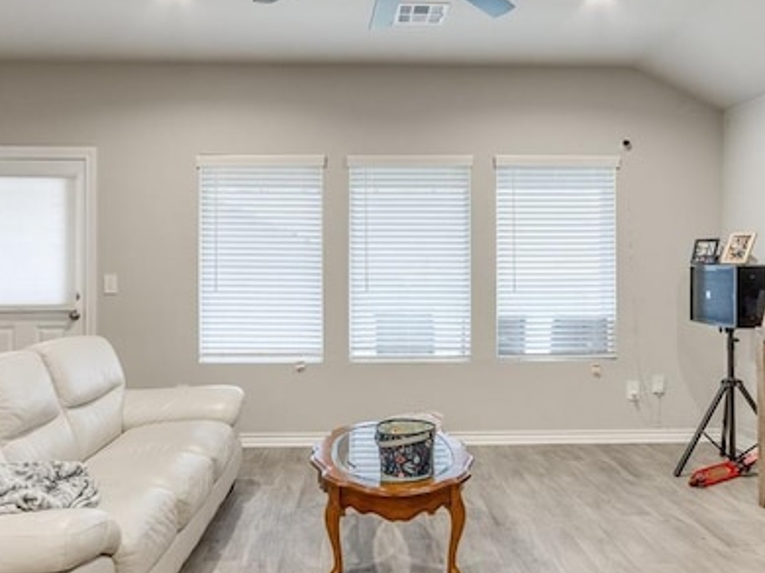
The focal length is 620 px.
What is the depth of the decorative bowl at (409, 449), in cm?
243.2
